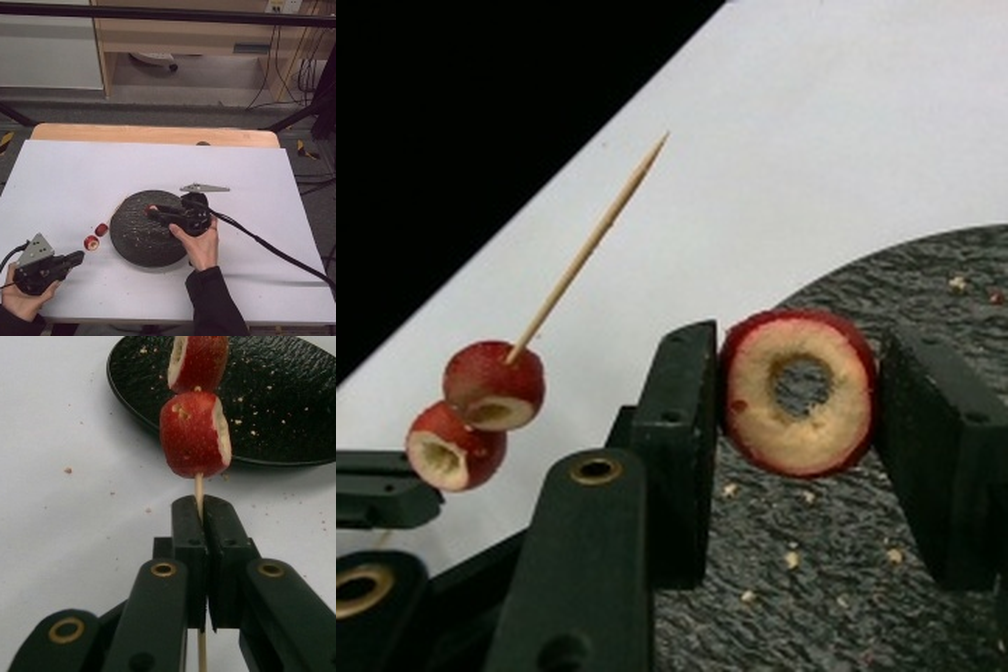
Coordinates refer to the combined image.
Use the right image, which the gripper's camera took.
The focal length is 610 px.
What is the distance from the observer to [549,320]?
36.5 cm

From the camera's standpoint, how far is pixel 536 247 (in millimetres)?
439

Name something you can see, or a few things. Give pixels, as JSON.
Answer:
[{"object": "cored red fruit slice", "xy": [799, 395]}]

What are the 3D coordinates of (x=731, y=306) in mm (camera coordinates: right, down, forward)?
(28, -14, 280)

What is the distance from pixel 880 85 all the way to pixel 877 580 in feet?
0.878

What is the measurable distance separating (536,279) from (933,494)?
0.359m

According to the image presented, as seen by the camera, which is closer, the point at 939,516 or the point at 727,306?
the point at 939,516

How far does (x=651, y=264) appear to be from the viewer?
13.44 inches

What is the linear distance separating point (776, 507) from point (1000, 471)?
132mm

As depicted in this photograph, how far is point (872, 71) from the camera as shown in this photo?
0.335 m

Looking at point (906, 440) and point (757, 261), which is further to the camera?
point (757, 261)

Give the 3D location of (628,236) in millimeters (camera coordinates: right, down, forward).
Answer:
(-25, -60, 375)

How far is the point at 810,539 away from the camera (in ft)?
0.592

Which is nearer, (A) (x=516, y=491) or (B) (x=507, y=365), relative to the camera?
(B) (x=507, y=365)

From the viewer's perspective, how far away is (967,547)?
0.069 metres

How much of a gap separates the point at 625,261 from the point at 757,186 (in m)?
0.087

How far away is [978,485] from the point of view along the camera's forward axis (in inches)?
2.62

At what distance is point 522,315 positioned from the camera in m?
0.388
